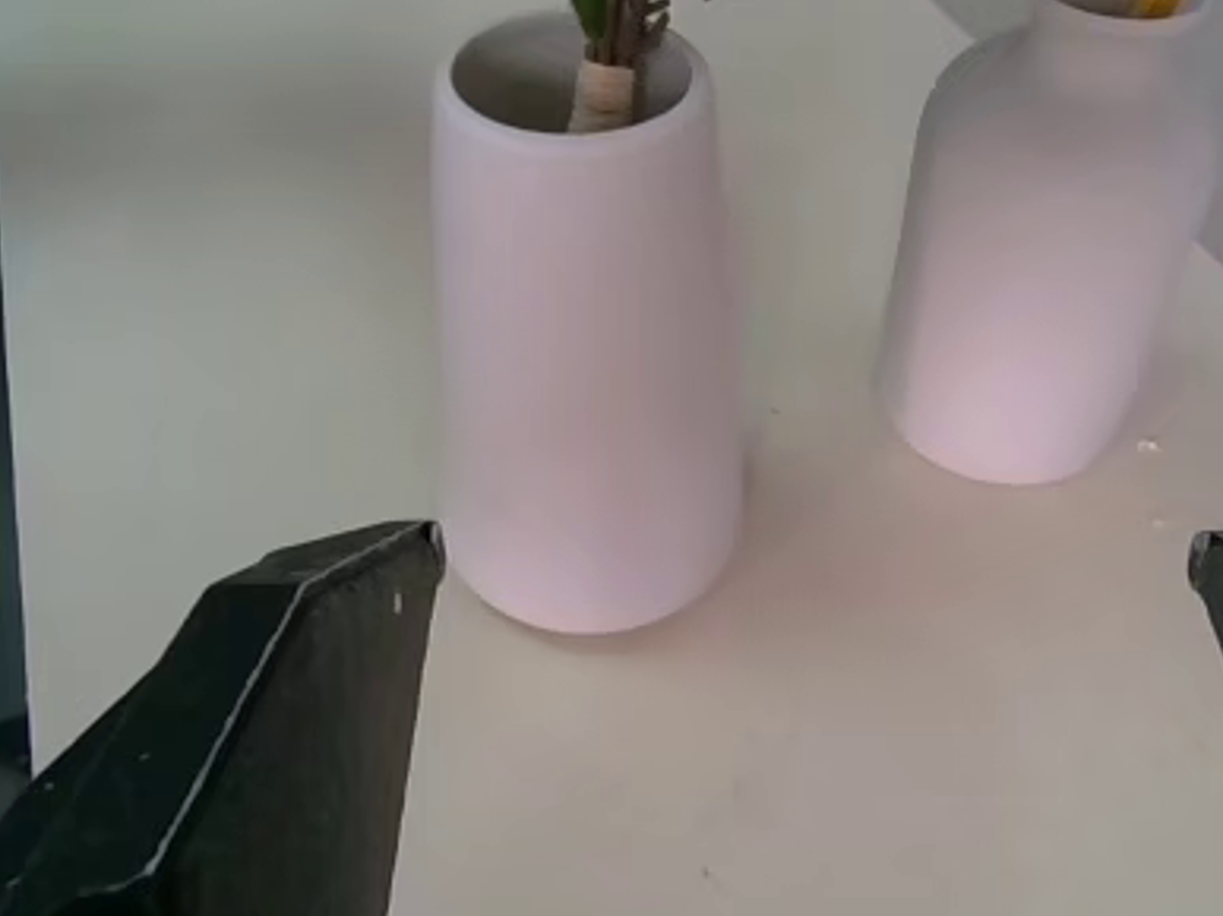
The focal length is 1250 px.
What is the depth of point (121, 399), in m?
0.367
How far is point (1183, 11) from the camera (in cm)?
26.9
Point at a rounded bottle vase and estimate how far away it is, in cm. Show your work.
Position in the image: (1038, 238)
Opposite edges: (907, 195), (1184, 259)
Size in pixels = sqrt((1184 - 907)**2 + (259 - 195)**2) = 284 px
Actual size ~ 7.0 cm
Depth = focal length * actual size / size in pixels = 1250 * 7.0 / 284 = 30.8 cm
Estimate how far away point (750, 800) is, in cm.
29.0
